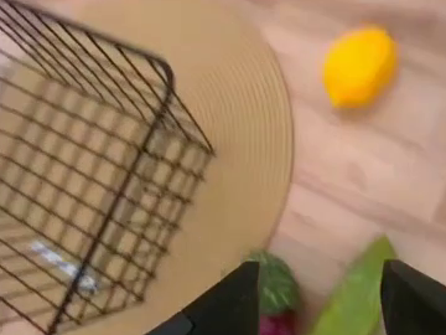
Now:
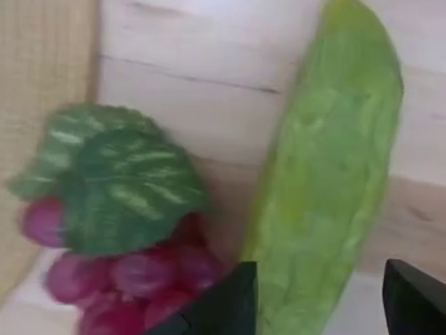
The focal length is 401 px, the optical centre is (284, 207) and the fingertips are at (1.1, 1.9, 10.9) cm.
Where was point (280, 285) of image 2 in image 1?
out of view
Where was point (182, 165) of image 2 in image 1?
[293, 288]
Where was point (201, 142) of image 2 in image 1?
[305, 280]
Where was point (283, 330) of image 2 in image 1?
out of view
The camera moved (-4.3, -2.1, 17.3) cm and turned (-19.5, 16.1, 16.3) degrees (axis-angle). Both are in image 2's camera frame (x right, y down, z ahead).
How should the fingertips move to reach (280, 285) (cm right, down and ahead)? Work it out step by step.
Same point in image 1: out of view, so can't triangulate
Depth by eye ≈ 13.7 cm
Right of the camera = (x - centre x) × depth / focal length = (280 - 284) × 13.7 / 401 = -0.1 cm
Down from the camera = (y - centre y) × depth / focal length = (285 - 207) × 13.7 / 401 = 2.7 cm
From the fingertips = (right, down, depth) - fingertips = (-0.1, 2.7, 13.7) - (1.1, 1.9, 10.9) = (-1.2, 0.8, 2.8) cm
Would closing now pinch that exact spot? no
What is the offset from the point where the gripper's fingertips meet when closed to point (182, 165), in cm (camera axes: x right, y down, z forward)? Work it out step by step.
Same point in image 1: (293, 288)
Lens distortion: small
Without the rotation = (293, 288) rotated by (19.5, -16.1, -16.3) degrees = (182, 162)
Parallax in y = 162 - 165 = -3 px, too small to triangulate
Depth by eye ≈ 14.5 cm
Right of the camera = (x - centre x) × depth / focal length = (182 - 284) × 14.5 / 401 = -3.7 cm
Down from the camera = (y - centre y) × depth / focal length = (165 - 207) × 14.5 / 401 = -1.5 cm
From the fingertips = (right, down, depth) - fingertips = (-3.7, -1.5, 14.5) - (1.1, 1.9, 10.9) = (-4.8, -3.4, 3.6) cm
Would closing now pinch that exact spot? no
